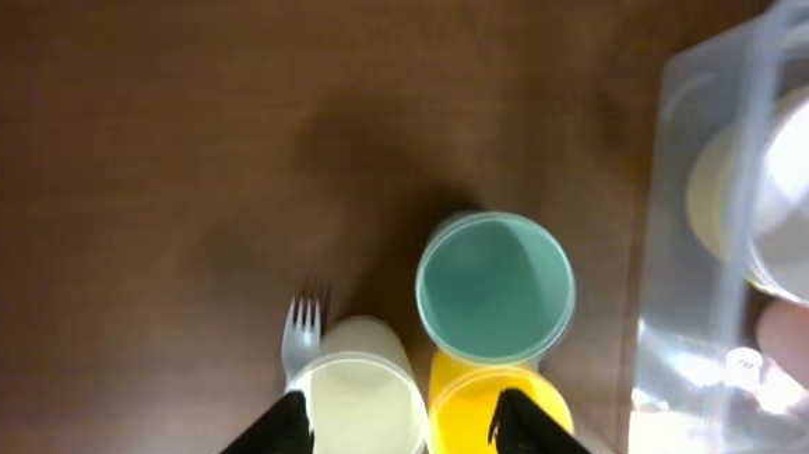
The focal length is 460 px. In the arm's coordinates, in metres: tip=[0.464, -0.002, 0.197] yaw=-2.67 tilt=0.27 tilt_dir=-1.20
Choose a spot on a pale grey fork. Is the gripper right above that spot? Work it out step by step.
Pale grey fork: pixel (302, 333)
Going straight down, the gripper lands at: (398, 244)
Gap right in the picture ≈ -0.064 m
Gap up in the picture ≈ -0.060 m
Picture right, in the arm's axes = (cos(yaw), sin(yaw)) = (cos(-2.67), sin(-2.67)) = (-0.891, -0.454)
Picture up, in the arm's axes = (-sin(yaw), cos(yaw)) = (0.454, -0.891)
Move = gap right · picture right + gap up · picture up = -0.064 · (-0.891, -0.454) + (-0.060) · (0.454, -0.891) = (0.030, 0.083) m
New position = tip + move = (0.464, -0.002) + (0.030, 0.083) = (0.494, 0.081) m
Length of the move = √(0.030² + 0.083²) = 0.088 m
Lined up (within 0.02 m)? 0.088 ≥ 0.02, so no
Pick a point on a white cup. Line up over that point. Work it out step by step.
White cup: pixel (368, 414)
Going straight down, the gripper lands at: (398, 244)
Gap right in the picture ≈ -0.017 m
Gap up in the picture ≈ -0.086 m
Picture right, in the arm's axes = (cos(yaw), sin(yaw)) = (cos(-2.67), sin(-2.67)) = (-0.891, -0.454)
Picture up, in the arm's axes = (-sin(yaw), cos(yaw)) = (0.454, -0.891)
Move = gap right · picture right + gap up · picture up = -0.017 · (-0.891, -0.454) + (-0.086) · (0.454, -0.891) = (-0.024, 0.084) m
New position = tip + move = (0.464, -0.002) + (-0.024, 0.084) = (0.440, 0.082) m
Length of the move = √((-0.024)² + 0.084²) = 0.087 m
Lined up already (within 0.02 m)? 0.087 ≥ 0.02, so no
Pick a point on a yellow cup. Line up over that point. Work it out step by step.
Yellow cup: pixel (460, 453)
Going straight down, the gripper lands at: (398, 244)
Gap right in the picture ≈ 0.034 m
Gap up in the picture ≈ -0.109 m
Picture right, in the arm's axes = (cos(yaw), sin(yaw)) = (cos(-2.67), sin(-2.67)) = (-0.891, -0.454)
Picture up, in the arm's axes = (-sin(yaw), cos(yaw)) = (0.454, -0.891)
Move = gap right · picture right + gap up · picture up = 0.034 · (-0.891, -0.454) + (-0.109) · (0.454, -0.891) = (-0.080, 0.082) m
New position = tip + move = (0.464, -0.002) + (-0.080, 0.082) = (0.384, 0.080) m
Length of the move = √((-0.080)² + 0.082²) = 0.115 m
Lined up already (within 0.02 m)? 0.115 ≥ 0.02, so no
